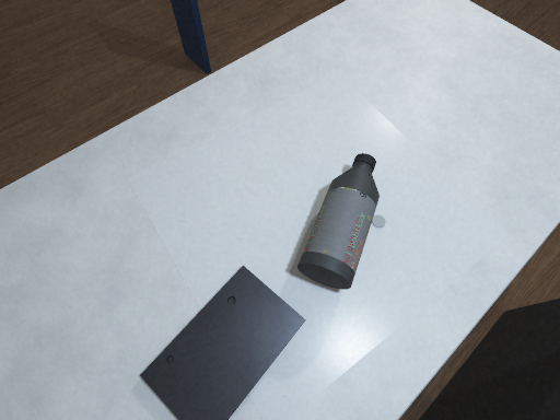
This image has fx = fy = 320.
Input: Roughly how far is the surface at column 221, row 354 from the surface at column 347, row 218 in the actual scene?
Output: 21 cm
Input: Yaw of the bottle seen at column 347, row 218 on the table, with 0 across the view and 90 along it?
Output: 67°
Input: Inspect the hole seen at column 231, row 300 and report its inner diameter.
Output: 1 cm
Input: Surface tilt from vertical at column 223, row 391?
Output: 90°
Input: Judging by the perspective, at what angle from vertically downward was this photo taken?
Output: 26°
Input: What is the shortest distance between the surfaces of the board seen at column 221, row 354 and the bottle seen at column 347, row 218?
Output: 4 cm
